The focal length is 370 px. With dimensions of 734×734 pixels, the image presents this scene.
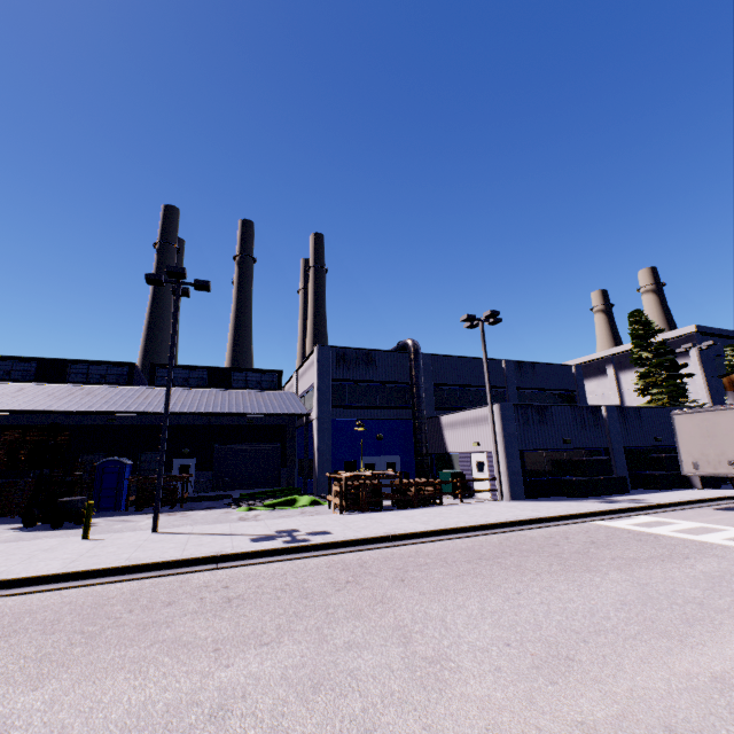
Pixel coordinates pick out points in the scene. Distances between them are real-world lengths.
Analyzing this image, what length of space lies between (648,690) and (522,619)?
6.61 feet

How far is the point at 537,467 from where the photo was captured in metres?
20.0

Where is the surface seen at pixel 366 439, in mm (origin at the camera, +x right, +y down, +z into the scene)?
(-39, 4989, 25141)

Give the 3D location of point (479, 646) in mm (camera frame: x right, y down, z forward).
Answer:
(1600, 3956, 5199)

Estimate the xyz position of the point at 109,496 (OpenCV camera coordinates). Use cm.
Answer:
(-1451, 727, 2069)

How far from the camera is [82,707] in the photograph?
4.17 metres

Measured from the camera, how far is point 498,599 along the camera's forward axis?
6852 mm

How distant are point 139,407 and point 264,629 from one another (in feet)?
67.9

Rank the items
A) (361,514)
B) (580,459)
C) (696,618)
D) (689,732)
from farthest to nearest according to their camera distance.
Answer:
1. (580,459)
2. (361,514)
3. (696,618)
4. (689,732)

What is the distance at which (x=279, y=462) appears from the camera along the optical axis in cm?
2997

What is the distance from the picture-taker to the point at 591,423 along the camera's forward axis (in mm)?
22000

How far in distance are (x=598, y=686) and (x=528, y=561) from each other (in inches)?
206

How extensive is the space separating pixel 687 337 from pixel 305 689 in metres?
54.3

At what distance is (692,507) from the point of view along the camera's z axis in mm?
16141

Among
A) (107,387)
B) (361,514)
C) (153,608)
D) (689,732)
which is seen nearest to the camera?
(689,732)

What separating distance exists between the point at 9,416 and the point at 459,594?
30754mm

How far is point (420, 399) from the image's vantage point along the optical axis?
85.1ft

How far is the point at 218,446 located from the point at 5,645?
23804 millimetres

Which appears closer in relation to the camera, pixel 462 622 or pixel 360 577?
pixel 462 622

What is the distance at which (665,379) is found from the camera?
3034cm

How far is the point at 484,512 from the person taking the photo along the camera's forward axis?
15375 mm

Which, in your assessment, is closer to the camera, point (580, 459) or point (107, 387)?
point (580, 459)

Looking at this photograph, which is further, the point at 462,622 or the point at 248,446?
the point at 248,446
